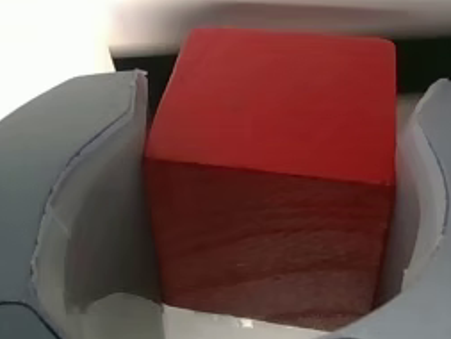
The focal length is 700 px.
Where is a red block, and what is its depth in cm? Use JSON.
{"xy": [271, 141], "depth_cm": 11.0}
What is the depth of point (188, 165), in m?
0.11
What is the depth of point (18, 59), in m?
0.18
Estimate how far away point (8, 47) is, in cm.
17.9
